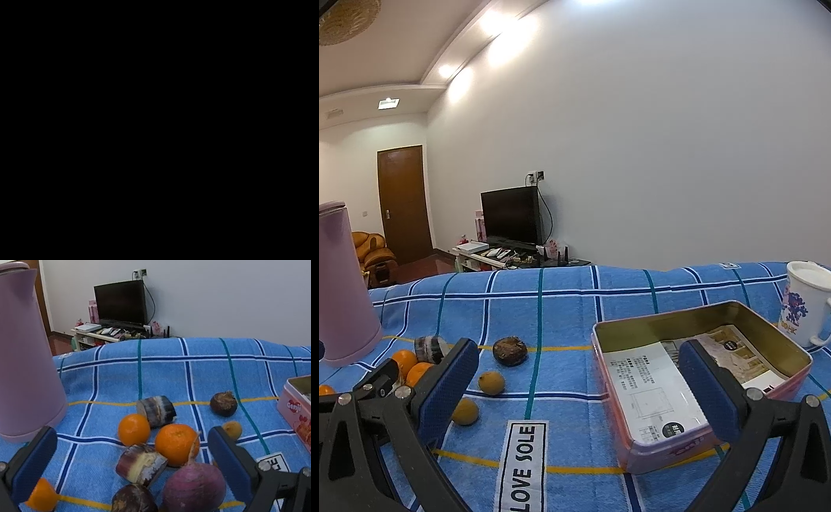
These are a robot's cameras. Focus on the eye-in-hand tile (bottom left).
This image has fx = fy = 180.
Tell me the distance from the viewpoint to the dark chestnut located at (134,507). 11.4 centimeters
the depth at the purple turnip located at (193,490)? 10.9 centimeters
What is the depth separation between the small yellow fruit located at (232,429) and the brown fruit located at (224,403), the farther of the two? 4.1 centimeters
Please tell me whether the blue checked cloth located at (107,381) or the tall purple kettle located at (9,355) is farther from the camera. the blue checked cloth
distance from camera to the surface at (219,279)? 114.4 centimeters
which is nearer, the surface at (108,345) or the surface at (173,430) the surface at (173,430)
which is nearer, the surface at (110,268) or the surface at (26,296) the surface at (26,296)
distance the tall purple kettle located at (9,355) and the brown fruit located at (224,403) 27.7 centimeters
